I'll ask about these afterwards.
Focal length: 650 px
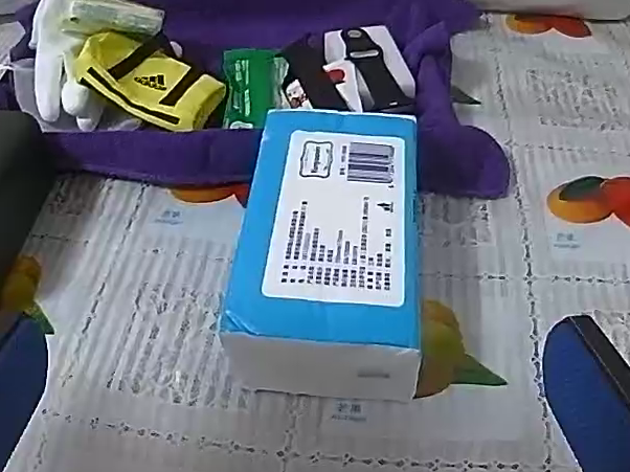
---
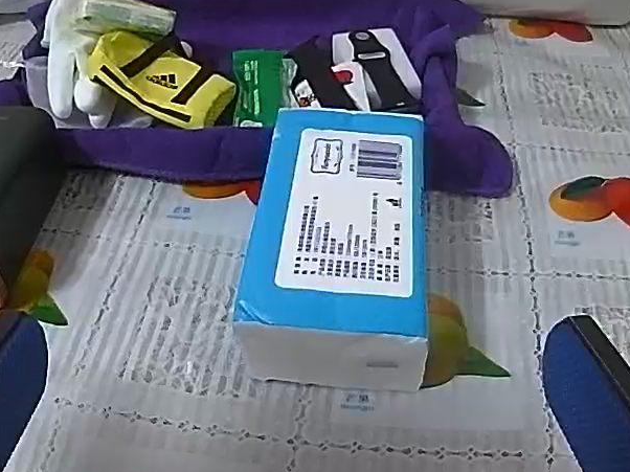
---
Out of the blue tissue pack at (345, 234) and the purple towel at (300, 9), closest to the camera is the blue tissue pack.
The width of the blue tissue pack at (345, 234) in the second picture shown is 8.7 centimetres.
